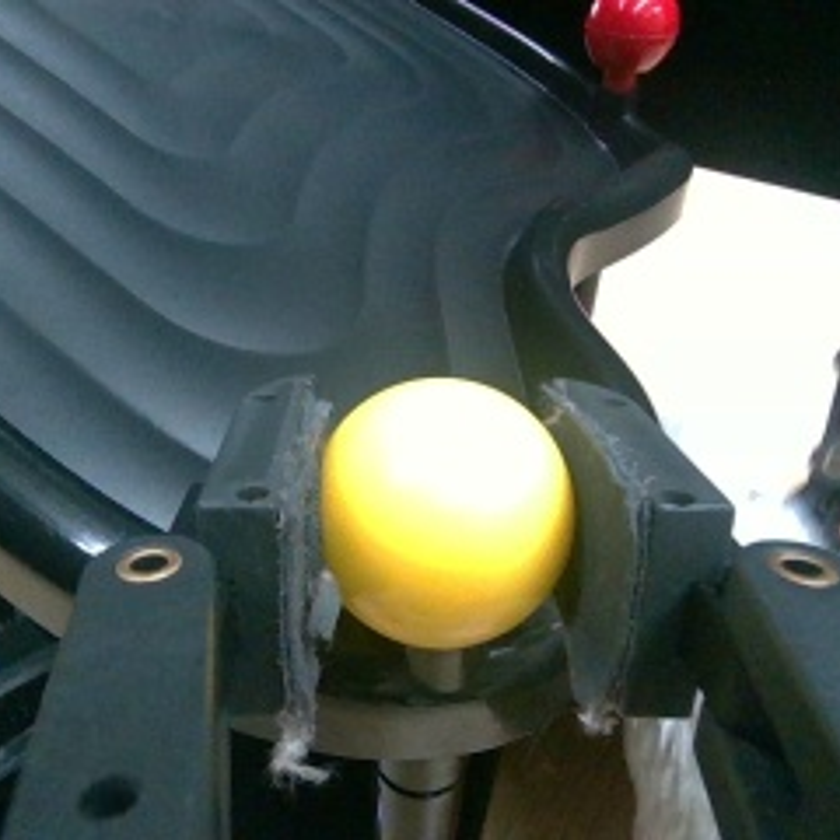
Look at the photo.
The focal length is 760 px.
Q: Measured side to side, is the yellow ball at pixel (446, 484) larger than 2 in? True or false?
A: False
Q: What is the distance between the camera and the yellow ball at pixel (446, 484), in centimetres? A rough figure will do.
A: 9 cm
